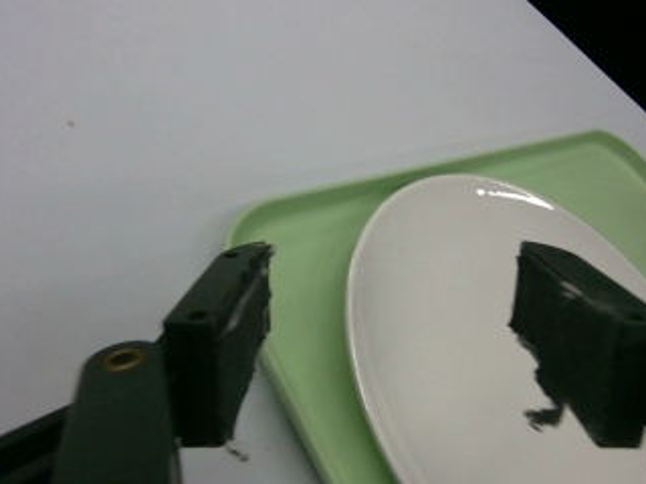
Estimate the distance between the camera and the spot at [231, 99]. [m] Somewhere near 0.245 meters.
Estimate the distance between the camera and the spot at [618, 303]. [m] Somewhere near 0.069 meters.
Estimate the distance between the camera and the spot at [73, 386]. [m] Somewhere near 0.139 meters.
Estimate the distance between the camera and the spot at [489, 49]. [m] Somewhere near 0.439 meters.
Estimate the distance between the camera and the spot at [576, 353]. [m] Somewhere near 0.074 meters.
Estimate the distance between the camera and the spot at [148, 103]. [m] Somewhere near 0.221 meters.
